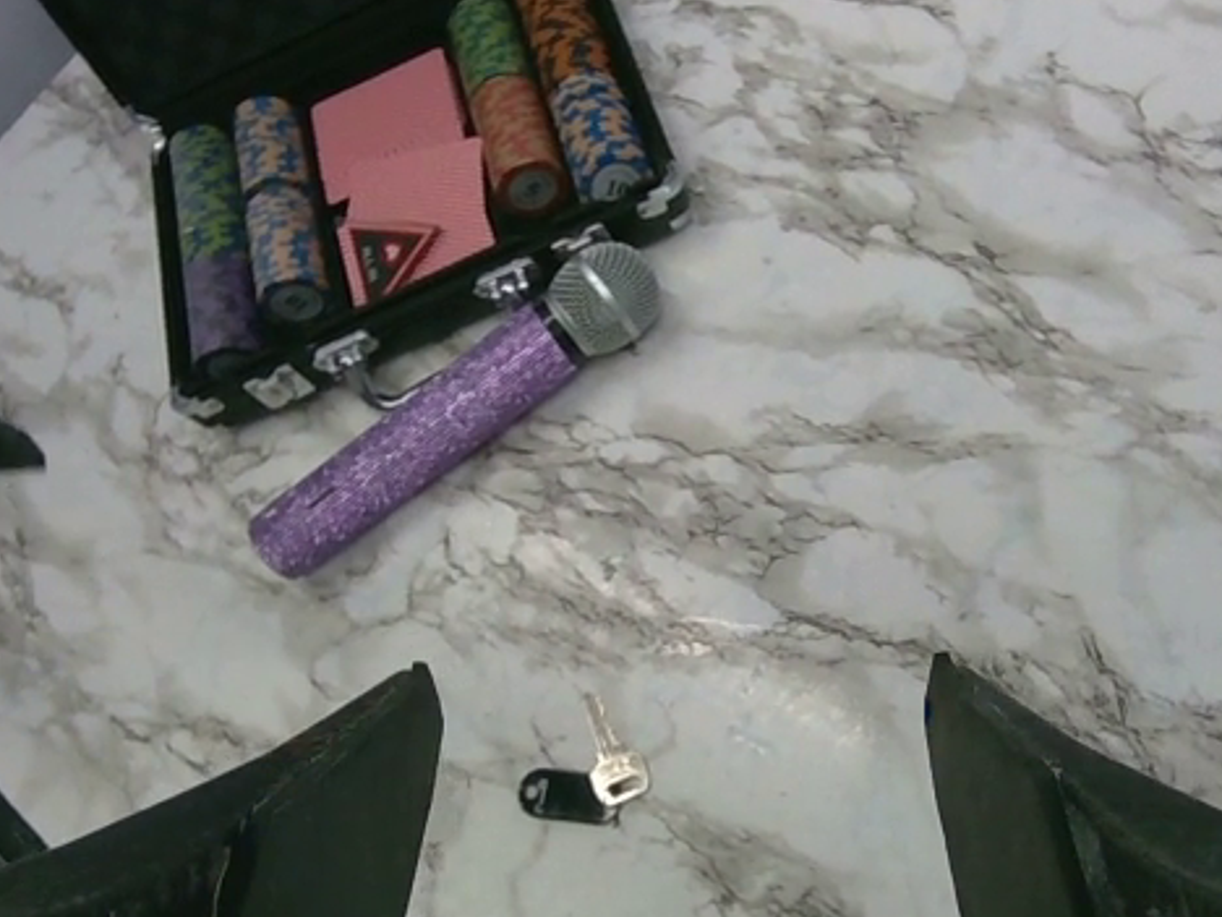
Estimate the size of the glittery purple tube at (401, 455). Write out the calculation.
True size ≈ 18.0 cm
Edges: (267, 560), (554, 338)
Size in pixels = √((554 - 267)² + (560 - 338)²) = 363 px
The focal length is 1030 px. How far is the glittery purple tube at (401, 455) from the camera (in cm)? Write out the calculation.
Depth = focal length · true size / size in pixels = 1030 · 18.0 / 363 = 51.1 cm
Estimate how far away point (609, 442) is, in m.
0.513
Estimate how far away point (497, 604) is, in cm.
49.8
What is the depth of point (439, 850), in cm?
46.2
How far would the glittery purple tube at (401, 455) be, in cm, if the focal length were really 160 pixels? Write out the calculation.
Depth = focal length · true size / size in pixels = 160 · 18.0 / 363 = 7.9 cm
